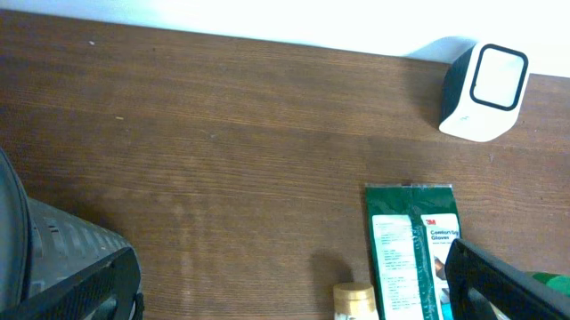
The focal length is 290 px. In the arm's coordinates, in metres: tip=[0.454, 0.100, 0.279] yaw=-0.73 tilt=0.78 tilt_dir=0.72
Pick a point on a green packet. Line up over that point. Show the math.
Green packet: at (412, 210)
Where the gripper would land: (257, 256)
Gap right in the image ≈ 0.215 m
Gap up in the image ≈ 0.062 m
Image right, in the arm's axes = (cos(yaw), sin(yaw)) = (cos(-0.73), sin(-0.73)) = (0.745, -0.667)
Image up, in the arm's axes = (-sin(yaw), cos(yaw)) = (0.667, 0.745)
Move = gap right × image right + gap up × image up = 0.215 × (0.745, -0.667) + 0.062 × (0.667, 0.745) = (0.202, -0.097) m
Goal = tip + move = (0.454, 0.100) + (0.202, -0.097) = (0.656, 0.003) m
Length of the move = √(0.202² + (-0.097)²) = 0.224 m
Already lined up (within 0.02 m)? 0.224 ≥ 0.02, so no
